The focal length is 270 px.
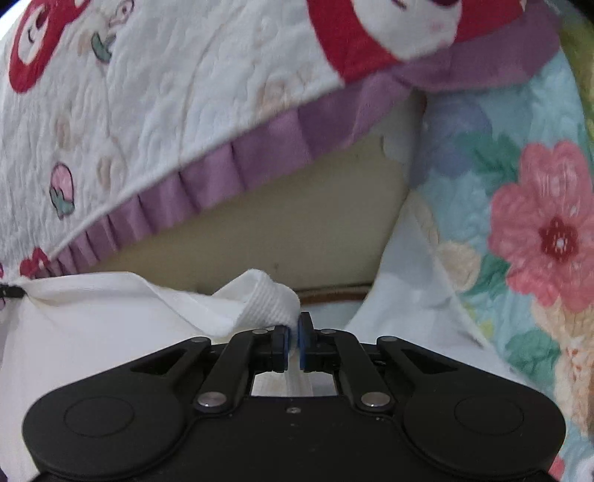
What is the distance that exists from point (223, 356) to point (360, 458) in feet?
0.162

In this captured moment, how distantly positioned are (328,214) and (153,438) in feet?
0.765

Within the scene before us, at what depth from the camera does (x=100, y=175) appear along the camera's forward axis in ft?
0.763

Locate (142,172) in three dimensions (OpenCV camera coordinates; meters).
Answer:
(-0.137, -0.076, 0.222)

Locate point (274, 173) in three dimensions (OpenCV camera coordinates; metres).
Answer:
(-0.012, -0.061, 0.201)

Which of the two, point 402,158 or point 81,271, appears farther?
point 81,271

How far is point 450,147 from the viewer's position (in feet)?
0.574

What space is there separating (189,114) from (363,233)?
192mm

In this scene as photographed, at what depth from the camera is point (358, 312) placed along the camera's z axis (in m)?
0.256

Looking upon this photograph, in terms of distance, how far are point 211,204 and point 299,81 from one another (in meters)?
0.124

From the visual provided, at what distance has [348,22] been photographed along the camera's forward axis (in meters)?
0.129

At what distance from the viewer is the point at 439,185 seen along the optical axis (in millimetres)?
197

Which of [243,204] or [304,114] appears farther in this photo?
[243,204]

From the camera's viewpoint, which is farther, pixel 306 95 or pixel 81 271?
pixel 81 271

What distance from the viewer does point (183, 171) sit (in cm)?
21.3

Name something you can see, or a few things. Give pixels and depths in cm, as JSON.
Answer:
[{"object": "purple ruffle", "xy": [208, 185], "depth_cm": 21.6}, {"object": "pastel floral quilt", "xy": [520, 222], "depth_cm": 16.6}]

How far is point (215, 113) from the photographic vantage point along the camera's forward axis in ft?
0.606

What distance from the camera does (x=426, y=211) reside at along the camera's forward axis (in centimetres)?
21.9
